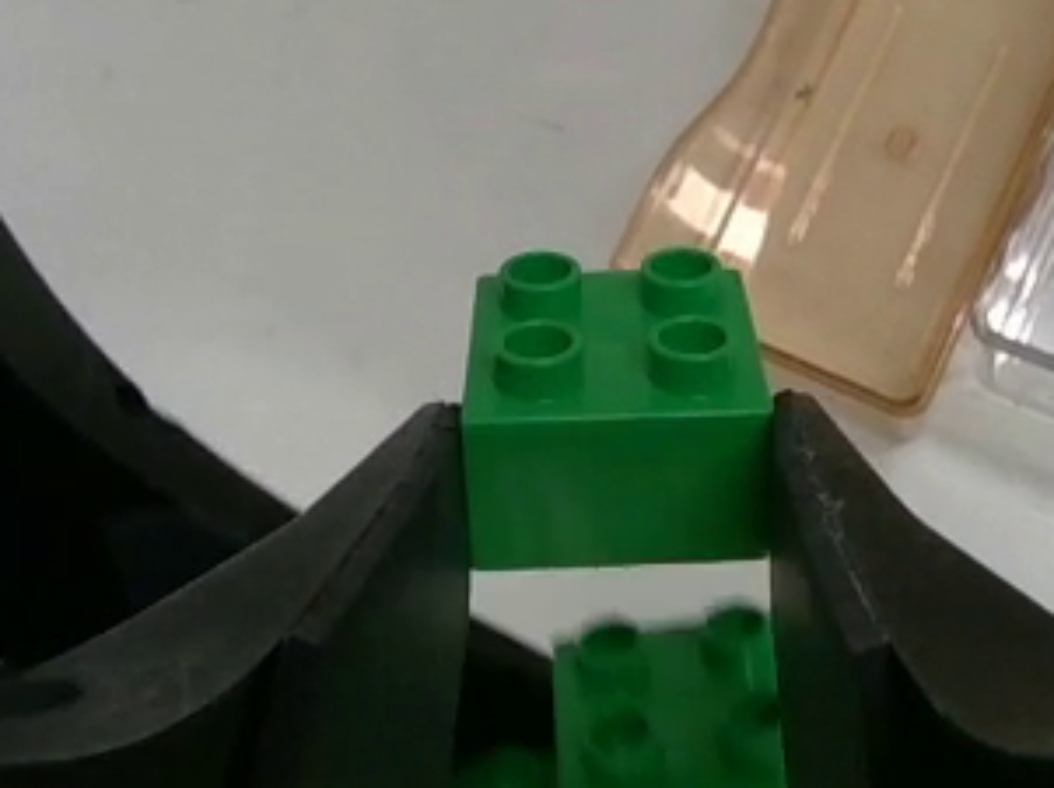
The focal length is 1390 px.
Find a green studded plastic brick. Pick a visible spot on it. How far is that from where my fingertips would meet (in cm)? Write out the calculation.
Where the fingertips would meet: pixel (623, 431), depth ≈ 14.9 cm
Green studded plastic brick: pixel (614, 383), depth ≈ 14.3 cm
Forward = object depth - fingertip depth = 14.3 - 14.9 = -0.6 cm
Right of the fingertips ≈ -0.1 cm
Down from the fingertips ≈ -0.6 cm
Straight-line distance = sqrt(forward^2 + right^2 + down^2) = sqrt((-0.6)^2 + (-0.1)^2 + (-0.6)^2) = 0.9 cm
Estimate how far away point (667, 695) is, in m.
0.170
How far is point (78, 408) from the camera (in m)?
0.167
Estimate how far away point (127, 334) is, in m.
0.416
